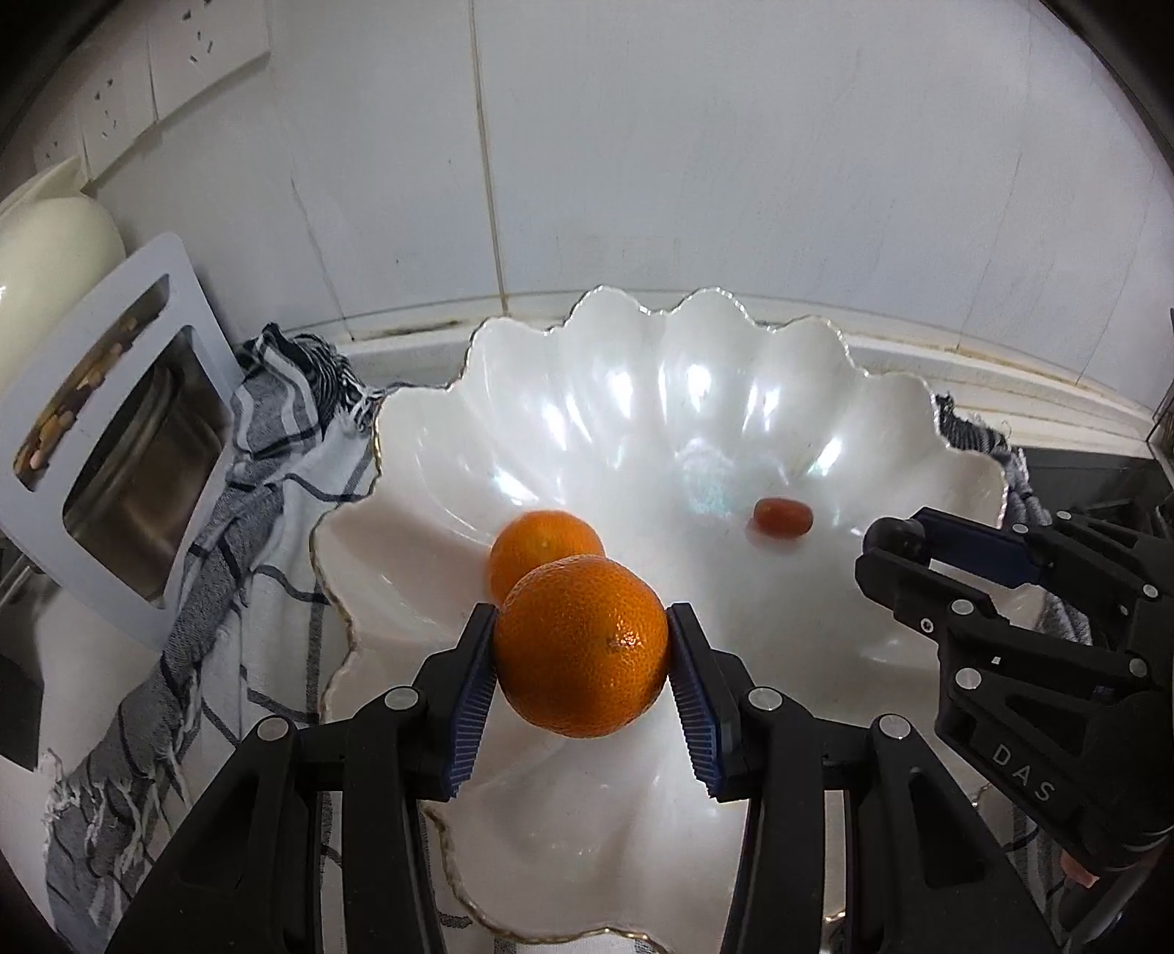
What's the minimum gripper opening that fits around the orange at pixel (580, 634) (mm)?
41 millimetres
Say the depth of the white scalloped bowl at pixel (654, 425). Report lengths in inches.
9.1 inches
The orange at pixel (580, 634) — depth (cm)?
9.3 centimetres
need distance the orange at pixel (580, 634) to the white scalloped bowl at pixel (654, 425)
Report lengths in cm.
15.7 centimetres
